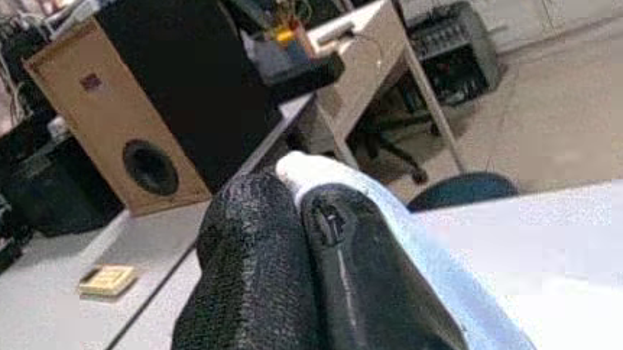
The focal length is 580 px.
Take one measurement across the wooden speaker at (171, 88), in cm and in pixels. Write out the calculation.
True size ≈ 32.5 cm
Opposite edges: (86, 149), (239, 41)
Apparent size = √((239 - 86)² + (149 - 41)²) = 187 px
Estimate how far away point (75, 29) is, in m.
0.86
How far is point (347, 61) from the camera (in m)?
1.19
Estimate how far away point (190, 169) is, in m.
0.90
